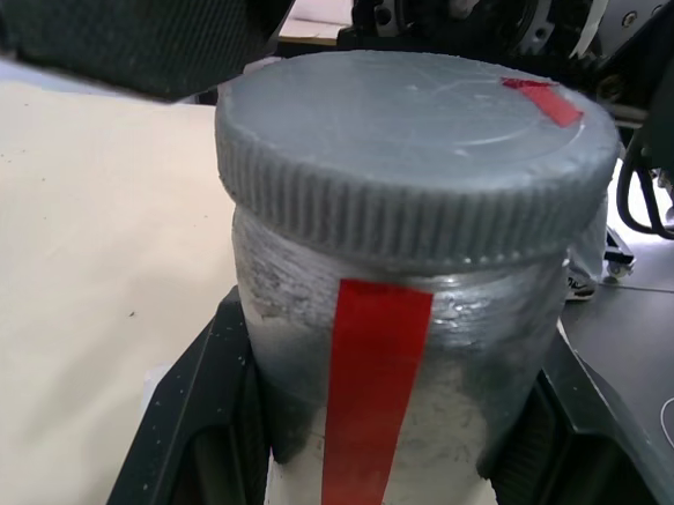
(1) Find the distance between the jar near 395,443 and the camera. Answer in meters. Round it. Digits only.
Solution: 0.06
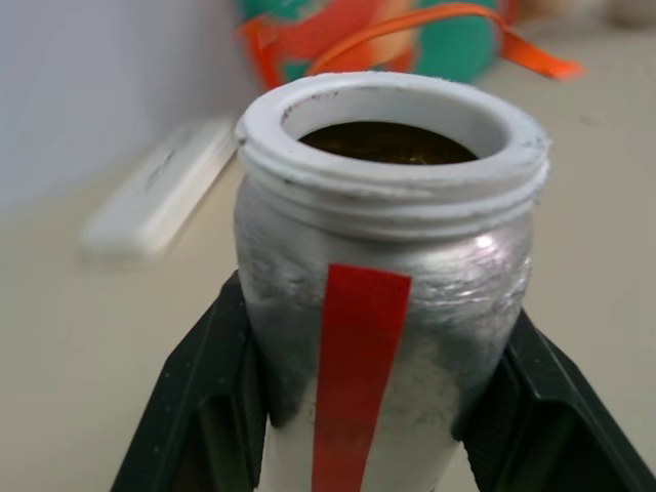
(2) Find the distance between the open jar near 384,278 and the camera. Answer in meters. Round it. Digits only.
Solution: 0.05
